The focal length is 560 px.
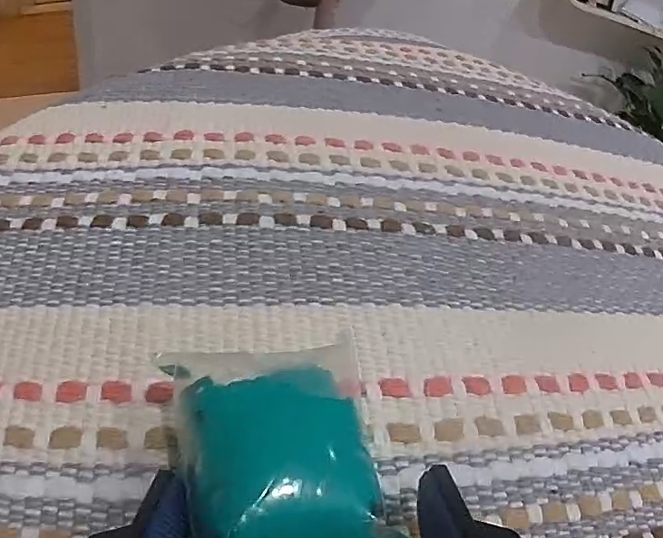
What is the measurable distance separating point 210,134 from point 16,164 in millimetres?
83

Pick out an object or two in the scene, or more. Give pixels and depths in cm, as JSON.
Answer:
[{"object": "striped woven cloth", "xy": [397, 254], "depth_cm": 19.8}, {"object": "teal pouch", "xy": [279, 480], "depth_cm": 10.1}]

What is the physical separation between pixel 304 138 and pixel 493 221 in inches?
3.48

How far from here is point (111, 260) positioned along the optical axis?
0.562ft

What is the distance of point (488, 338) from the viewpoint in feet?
0.588

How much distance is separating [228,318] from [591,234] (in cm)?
17.0

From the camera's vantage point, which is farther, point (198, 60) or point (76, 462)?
point (198, 60)

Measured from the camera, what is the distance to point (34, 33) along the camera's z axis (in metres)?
2.226

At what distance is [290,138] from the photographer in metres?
0.240

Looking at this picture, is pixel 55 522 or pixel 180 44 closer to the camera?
pixel 55 522

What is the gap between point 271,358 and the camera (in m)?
0.156

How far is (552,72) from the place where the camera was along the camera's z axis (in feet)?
5.699

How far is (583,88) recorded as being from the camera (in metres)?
1.785

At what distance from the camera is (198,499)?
102 millimetres

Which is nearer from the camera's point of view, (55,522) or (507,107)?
(55,522)

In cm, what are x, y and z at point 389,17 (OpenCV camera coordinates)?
(18.0, -77.0, 157.5)

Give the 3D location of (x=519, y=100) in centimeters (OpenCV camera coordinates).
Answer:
(11.7, -10.8, 32.5)

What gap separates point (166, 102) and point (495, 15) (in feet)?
5.387
